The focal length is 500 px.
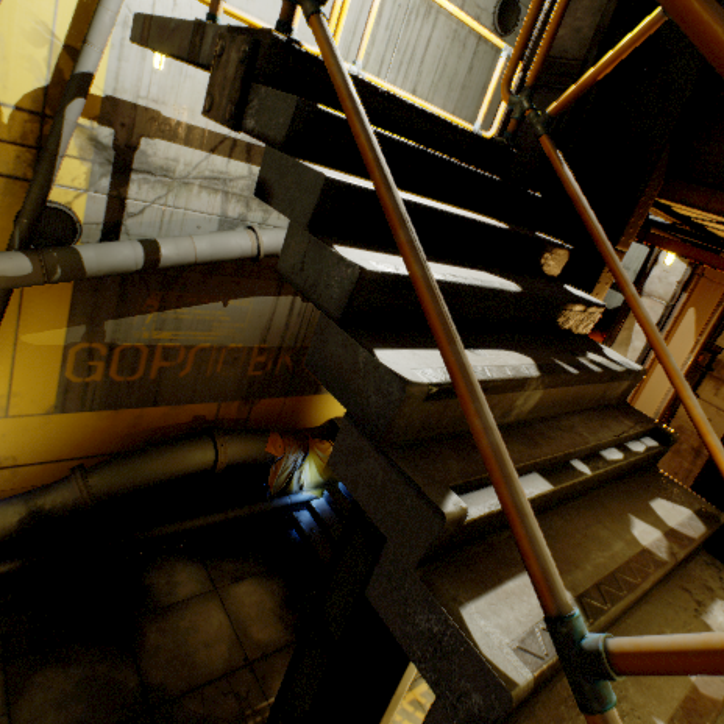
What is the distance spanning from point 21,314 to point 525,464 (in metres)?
8.73

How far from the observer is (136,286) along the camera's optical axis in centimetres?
895

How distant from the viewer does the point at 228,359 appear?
10.8 metres

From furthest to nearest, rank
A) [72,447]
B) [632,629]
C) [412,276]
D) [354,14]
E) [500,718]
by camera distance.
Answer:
[72,447], [354,14], [632,629], [412,276], [500,718]

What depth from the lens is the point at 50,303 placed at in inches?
329

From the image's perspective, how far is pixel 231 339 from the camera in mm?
10611

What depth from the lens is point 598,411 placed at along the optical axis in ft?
8.70

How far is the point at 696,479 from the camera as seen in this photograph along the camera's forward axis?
842cm

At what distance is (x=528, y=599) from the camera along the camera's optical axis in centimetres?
161

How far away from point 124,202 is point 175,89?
1.94m

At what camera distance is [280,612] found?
9557 mm

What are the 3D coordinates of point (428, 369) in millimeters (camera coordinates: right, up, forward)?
(241, -17, 1761)

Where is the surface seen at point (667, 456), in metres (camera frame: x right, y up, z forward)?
(5.66, -1.71, 8.98)

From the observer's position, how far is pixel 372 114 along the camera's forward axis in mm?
2719

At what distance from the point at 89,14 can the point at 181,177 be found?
2424 millimetres

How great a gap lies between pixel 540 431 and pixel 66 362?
8.97 m

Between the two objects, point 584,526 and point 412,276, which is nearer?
point 412,276

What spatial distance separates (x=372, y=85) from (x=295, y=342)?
358 inches

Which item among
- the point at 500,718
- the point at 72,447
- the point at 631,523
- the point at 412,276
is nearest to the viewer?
the point at 500,718

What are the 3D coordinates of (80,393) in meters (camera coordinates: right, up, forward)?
(-4.99, -0.51, 9.45)

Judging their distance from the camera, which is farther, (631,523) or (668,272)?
(668,272)

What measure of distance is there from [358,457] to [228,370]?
9624mm

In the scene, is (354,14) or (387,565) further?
(354,14)
